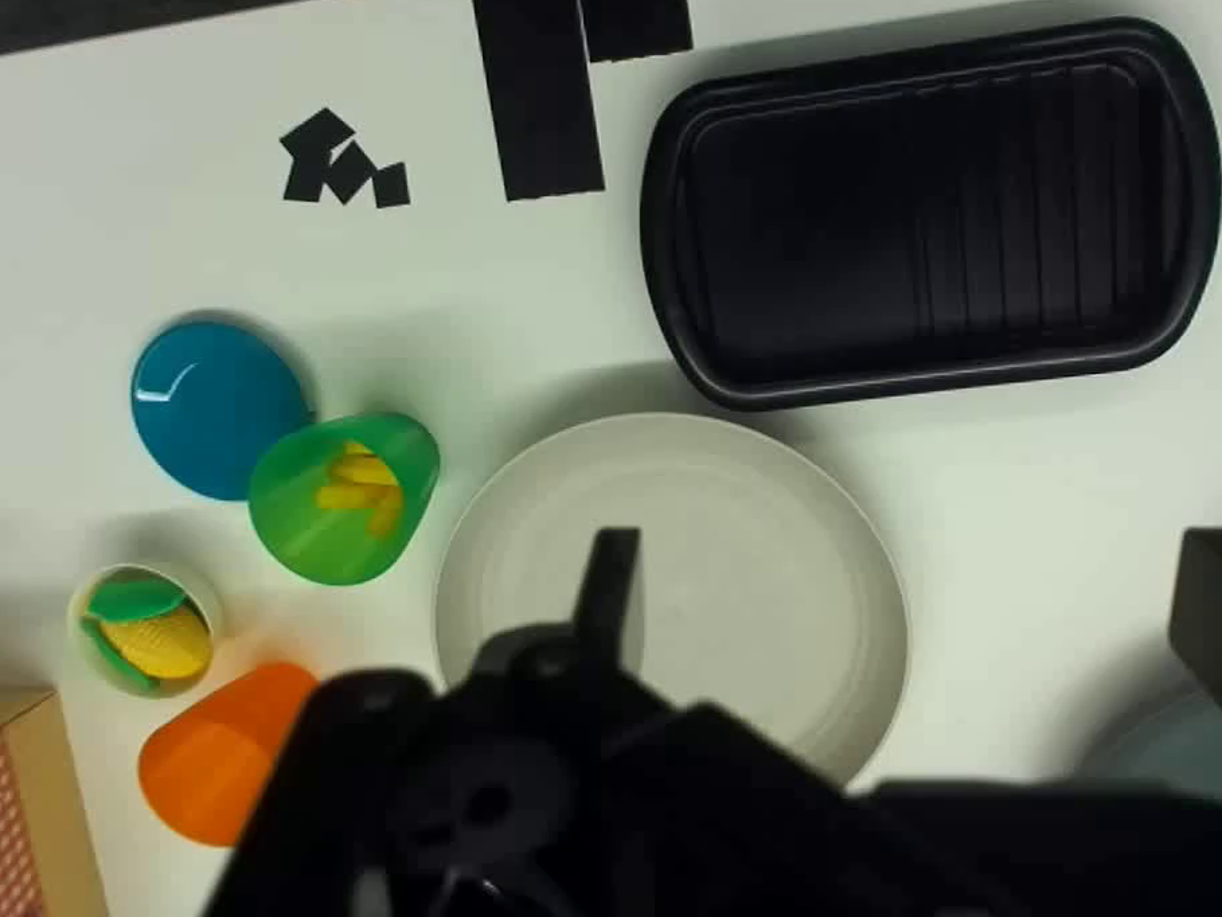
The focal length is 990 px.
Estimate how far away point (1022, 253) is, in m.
0.466
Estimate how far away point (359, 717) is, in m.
0.104
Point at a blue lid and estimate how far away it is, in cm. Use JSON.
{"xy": [213, 406], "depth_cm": 52.6}
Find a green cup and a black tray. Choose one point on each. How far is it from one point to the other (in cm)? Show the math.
Green cup: at (287, 495), depth: about 46.4 cm
Black tray: at (816, 246), depth: about 47.3 cm
Offset across the image: about 27.7 cm
Depth offset = 47.3 - 46.4 = 0.9 cm
Straight-line distance = sqrt(offset across the image^2 + depth offset^2) = sqrt(27.7^2 + 0.9^2) = 27.7 cm
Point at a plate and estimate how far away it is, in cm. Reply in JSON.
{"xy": [776, 527], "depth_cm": 51.2}
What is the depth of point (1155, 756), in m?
0.522
